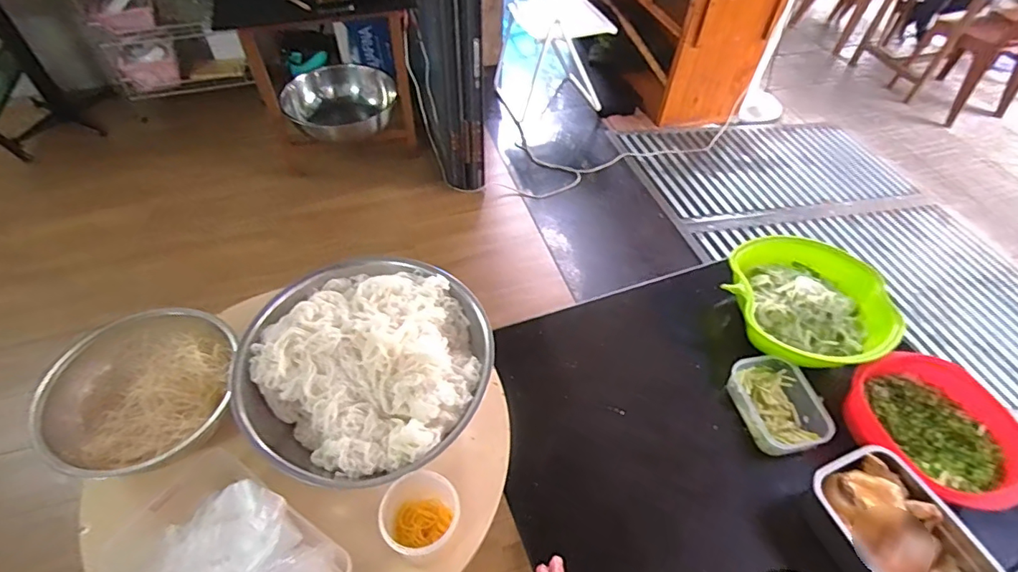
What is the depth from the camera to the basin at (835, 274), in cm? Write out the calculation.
Edges: (729, 266), (905, 331)
Physical span parallel to the image plane ≈ 33.8 cm
Apparent span = sqrt((905 - 729)^2 + (331 - 266)^2) = 188 px
Focal length ≈ 520 px
Depth = focal length * physical span / apparent span = 520 * 33.8 / 188 = 93.5 cm
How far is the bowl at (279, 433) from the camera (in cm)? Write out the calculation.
Edges: (230, 372), (492, 372)
Physical span parallel to the image plane ≈ 39.4 cm
Apparent span = 492 - 230 = 262 px
Depth = focal length * physical span / apparent span = 520 * 39.4 / 262 = 78.2 cm
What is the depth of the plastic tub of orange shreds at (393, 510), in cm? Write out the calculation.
Edges: (419, 470), (419, 564)
Physical span parallel to the image plane ≈ 11.8 cm
Apparent span = 564 - 470 = 94 px
Depth = focal length * physical span / apparent span = 520 * 11.8 / 94 = 65.3 cm
